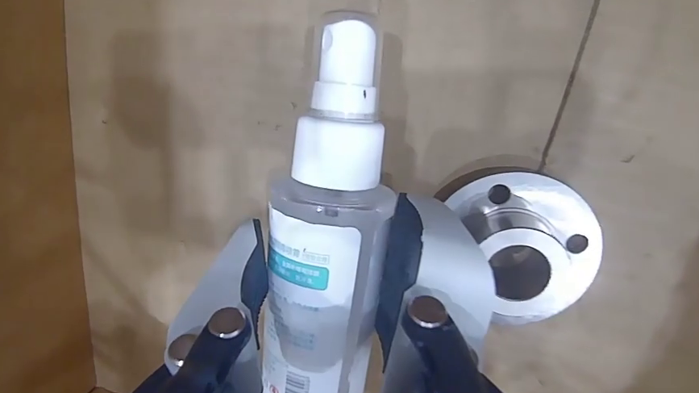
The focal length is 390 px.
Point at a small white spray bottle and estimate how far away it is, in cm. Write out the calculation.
Position in the image: (332, 212)
Edge pixels: (269, 220), (386, 240)
Size in the image = √((386 − 269)² + (240 − 220)²) = 119 px
Actual size ≈ 3.2 cm
Depth = focal length × actual size ÷ size in the image = 390 × 3.2 ÷ 119 = 10.5 cm
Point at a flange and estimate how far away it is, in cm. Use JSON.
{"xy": [540, 236], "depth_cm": 11.6}
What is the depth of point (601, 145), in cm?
11.5
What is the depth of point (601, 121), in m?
0.113
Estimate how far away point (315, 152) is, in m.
0.100
